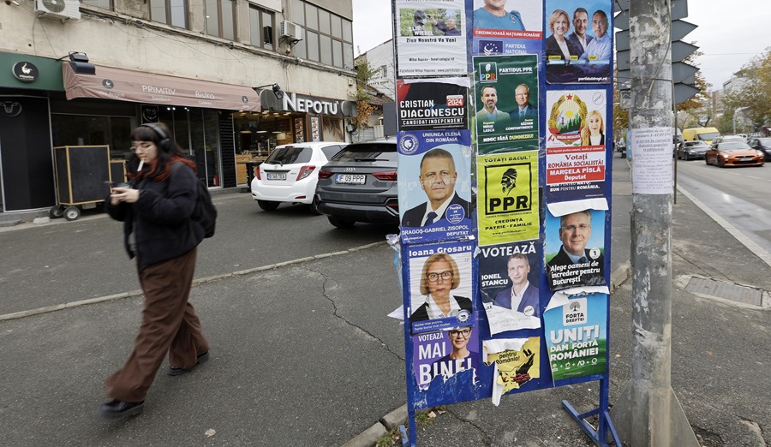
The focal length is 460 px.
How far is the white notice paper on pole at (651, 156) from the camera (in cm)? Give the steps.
Edges: (651, 127), (652, 194)
Physical span ≈ 34.8 cm
Apparent span = sqrt((652 - 651)^2 + (194 - 127)^2) = 67 px
Distance = focal length * physical span / apparent span = 460 * 34.8 / 67 = 238.9 cm
